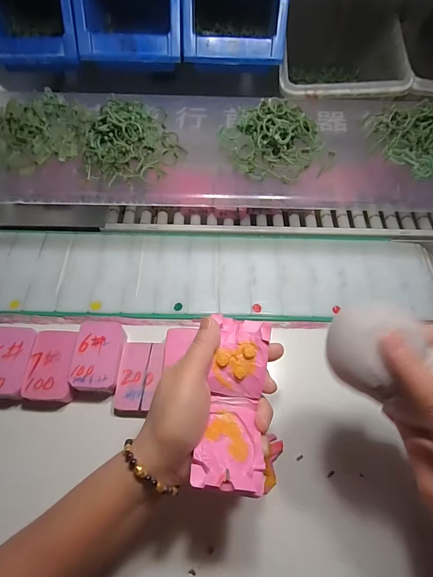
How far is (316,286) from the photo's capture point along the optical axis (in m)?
0.411

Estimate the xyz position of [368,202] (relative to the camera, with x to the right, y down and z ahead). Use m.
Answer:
(0.220, -0.124, 0.483)

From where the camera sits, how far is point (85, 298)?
0.402 metres

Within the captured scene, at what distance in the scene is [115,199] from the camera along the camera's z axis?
1.177ft

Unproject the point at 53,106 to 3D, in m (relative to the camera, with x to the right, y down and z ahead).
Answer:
(-0.194, -0.216, 0.397)

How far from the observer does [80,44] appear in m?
0.402

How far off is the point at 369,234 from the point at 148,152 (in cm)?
30.5

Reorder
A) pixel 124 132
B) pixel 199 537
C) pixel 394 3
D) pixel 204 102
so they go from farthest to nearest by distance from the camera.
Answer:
1. pixel 394 3
2. pixel 204 102
3. pixel 124 132
4. pixel 199 537

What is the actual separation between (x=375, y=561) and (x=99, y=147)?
48.4 cm

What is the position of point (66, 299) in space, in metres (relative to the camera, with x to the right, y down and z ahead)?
(-0.181, 0.013, 0.398)

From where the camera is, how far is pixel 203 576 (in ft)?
0.926

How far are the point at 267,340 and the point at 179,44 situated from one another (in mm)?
367

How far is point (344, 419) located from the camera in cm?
33.5

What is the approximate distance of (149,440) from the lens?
236mm

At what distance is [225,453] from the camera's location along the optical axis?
24.7cm

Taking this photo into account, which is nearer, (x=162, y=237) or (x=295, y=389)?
(x=295, y=389)

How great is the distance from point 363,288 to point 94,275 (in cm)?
33.7

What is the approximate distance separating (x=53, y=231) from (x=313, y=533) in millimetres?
454

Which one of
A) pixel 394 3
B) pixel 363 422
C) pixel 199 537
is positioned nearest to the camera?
pixel 199 537

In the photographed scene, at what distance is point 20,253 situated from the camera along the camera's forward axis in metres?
0.425

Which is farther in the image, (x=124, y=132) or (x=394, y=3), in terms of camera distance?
(x=394, y=3)

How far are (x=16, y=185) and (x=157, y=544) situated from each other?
0.382 m
